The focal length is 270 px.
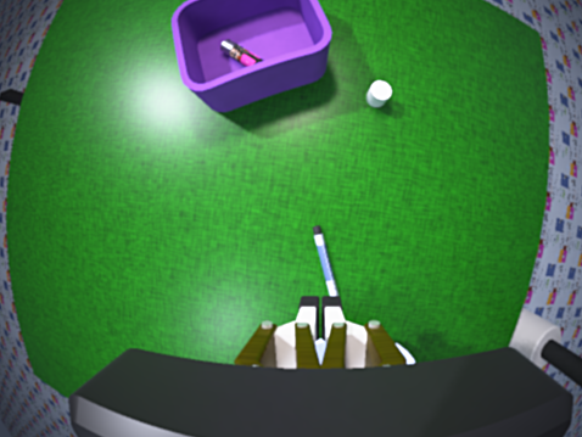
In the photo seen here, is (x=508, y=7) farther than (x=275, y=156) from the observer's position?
Yes

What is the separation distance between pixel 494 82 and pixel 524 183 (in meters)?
0.16

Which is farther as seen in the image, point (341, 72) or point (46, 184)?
point (46, 184)

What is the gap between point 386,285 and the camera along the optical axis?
30.4cm

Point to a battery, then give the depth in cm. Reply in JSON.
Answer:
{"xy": [239, 52], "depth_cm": 27.6}

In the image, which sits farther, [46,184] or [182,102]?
[46,184]

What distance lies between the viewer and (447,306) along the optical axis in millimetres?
301

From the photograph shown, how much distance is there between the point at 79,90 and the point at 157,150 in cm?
22.2

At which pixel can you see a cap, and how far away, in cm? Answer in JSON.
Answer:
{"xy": [378, 94], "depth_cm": 26.3}

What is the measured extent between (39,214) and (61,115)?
176mm

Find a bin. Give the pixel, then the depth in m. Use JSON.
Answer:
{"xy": [256, 27], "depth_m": 0.290}

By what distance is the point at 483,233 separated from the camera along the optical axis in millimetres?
291

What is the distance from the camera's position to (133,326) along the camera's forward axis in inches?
13.11

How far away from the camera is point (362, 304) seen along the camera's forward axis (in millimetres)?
308

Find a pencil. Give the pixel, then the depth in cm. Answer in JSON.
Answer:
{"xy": [325, 261], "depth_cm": 29.8}

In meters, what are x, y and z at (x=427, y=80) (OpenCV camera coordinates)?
(0.171, -0.182, 0.283)

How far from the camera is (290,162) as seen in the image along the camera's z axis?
0.30m

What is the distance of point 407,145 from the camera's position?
0.29 m

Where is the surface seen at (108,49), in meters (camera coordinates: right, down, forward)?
(-0.305, -0.275, 0.308)

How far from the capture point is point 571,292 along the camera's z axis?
90.3 centimetres

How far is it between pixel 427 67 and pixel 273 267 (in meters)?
0.33
